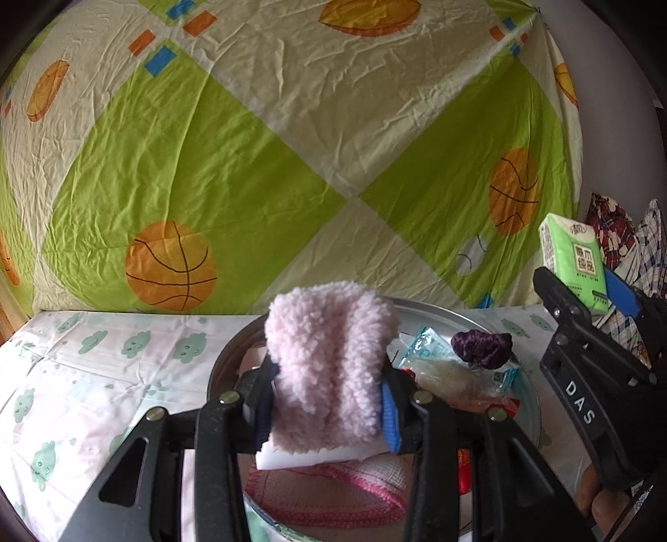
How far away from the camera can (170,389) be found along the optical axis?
22.2 centimetres

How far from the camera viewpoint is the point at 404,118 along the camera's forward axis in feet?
0.854

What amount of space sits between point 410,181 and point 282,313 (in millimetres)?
291

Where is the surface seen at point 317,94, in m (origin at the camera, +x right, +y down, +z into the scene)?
(-0.009, -0.221, 0.234)

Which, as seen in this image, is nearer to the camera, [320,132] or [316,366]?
[316,366]

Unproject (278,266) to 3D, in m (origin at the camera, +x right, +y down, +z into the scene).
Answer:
(-0.065, -0.026, 0.343)

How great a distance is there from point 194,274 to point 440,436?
33.9cm

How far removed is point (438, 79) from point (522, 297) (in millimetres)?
442

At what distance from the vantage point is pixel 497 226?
13.82 inches

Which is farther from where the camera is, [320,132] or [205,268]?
[205,268]

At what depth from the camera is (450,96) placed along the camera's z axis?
0.811ft

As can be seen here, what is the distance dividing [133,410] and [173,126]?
320mm

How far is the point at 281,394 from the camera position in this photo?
0.087 metres

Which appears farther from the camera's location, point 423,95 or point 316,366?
point 423,95

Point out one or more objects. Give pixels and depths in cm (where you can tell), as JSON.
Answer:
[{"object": "fluffy pink cloth", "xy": [329, 367], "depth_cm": 9.2}, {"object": "round metal tin", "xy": [529, 400], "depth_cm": 13.9}, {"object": "white sponge", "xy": [316, 458]}, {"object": "clear bag", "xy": [454, 380]}, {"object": "bed cover", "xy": [84, 375]}, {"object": "dark purple scrunchie", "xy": [480, 348], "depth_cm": 17.6}]

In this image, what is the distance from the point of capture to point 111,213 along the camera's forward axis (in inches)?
9.65

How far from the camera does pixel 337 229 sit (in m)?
0.329

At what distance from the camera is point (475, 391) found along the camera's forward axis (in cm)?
15.1
